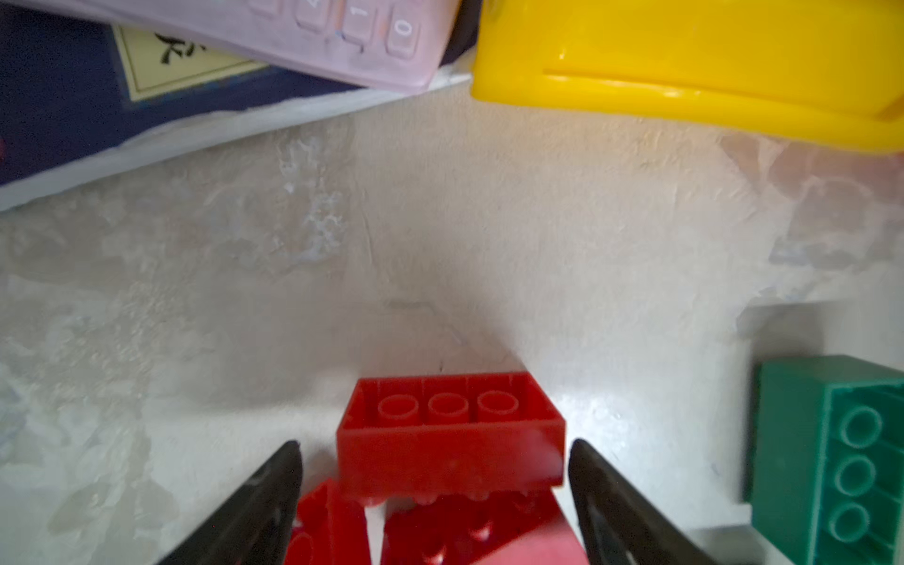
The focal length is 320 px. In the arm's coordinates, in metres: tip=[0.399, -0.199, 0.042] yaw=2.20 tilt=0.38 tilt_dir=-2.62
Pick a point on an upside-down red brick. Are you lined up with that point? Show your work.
Upside-down red brick: at (450, 430)
Where the gripper would land: (431, 455)
Error right in the image ~ 0.005 m
Error up in the image ~ 0.011 m
Image right, in the arm's axes = (cos(yaw), sin(yaw)) = (cos(2.20), sin(2.20)) = (-0.589, 0.808)
Image up, in the arm's axes = (-sin(yaw), cos(yaw)) = (-0.808, -0.589)
Move = error right * image right + error up * image up = 0.005 * (-0.589, 0.808) + 0.011 * (-0.808, -0.589) = (-0.012, -0.002) m
Goal = tip + move = (0.399, -0.199) + (-0.012, -0.002) = (0.387, -0.201) m
Length of the move = sqrt((-0.012)**2 + (-0.002)**2) = 0.012 m
Lined up (within 0.02 m)? 0.012 < 0.02, so yes
